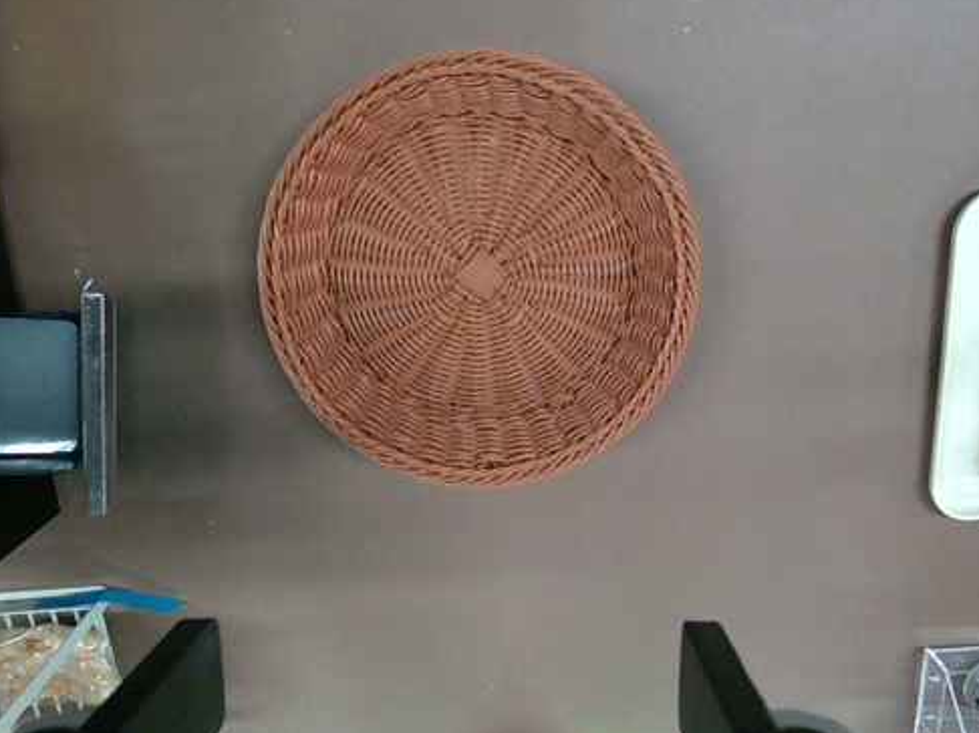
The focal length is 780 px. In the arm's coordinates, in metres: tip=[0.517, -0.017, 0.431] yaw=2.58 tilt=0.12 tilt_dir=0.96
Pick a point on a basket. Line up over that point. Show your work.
Basket: at (480, 268)
Going straight down, the gripper lands at: (497, 291)
Gap right in the image ≈ -0.011 m
Gap up in the image ≈ 0.016 m
Image right, in the arm's axes = (cos(yaw), sin(yaw)) = (cos(2.58), sin(2.58)) = (-0.846, 0.533)
Image up, in the arm's axes = (-sin(yaw), cos(yaw)) = (-0.533, -0.846)
Move = gap right × image right + gap up × image up = -0.011 × (-0.846, 0.533) + 0.016 × (-0.533, -0.846) = (0.001, -0.019) m
New position = tip + move = (0.517, -0.017) + (0.001, -0.019) = (0.518, -0.036) m
Length of the move = √(0.001² + (-0.019)²) = 0.019 m
Already lined up (within 0.02 m)? 0.019 < 0.02, so yes
